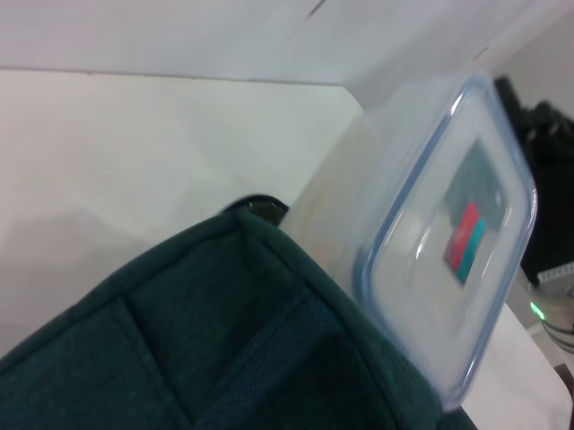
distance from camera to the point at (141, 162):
17.6 inches
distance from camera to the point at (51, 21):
15.1 inches
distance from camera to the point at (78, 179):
15.4 inches
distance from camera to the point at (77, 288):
13.5 inches
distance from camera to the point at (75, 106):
16.9 inches
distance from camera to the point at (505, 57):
56.7 inches
